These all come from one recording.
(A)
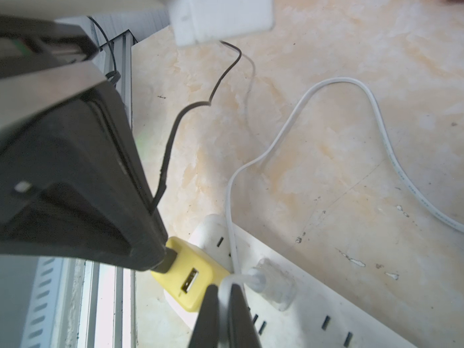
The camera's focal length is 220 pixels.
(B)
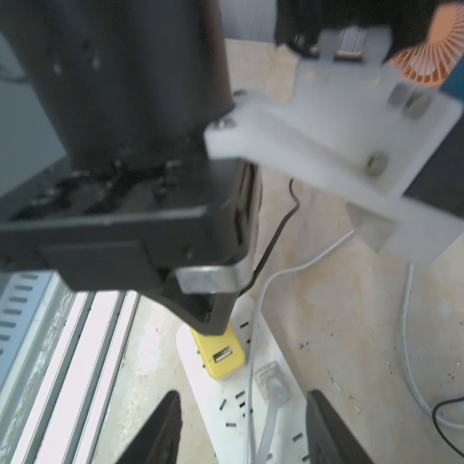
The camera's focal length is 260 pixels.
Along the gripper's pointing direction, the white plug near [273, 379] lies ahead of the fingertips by 88 millimeters.
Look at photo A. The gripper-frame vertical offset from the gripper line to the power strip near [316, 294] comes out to 53 millimeters down.
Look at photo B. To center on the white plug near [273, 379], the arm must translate right.
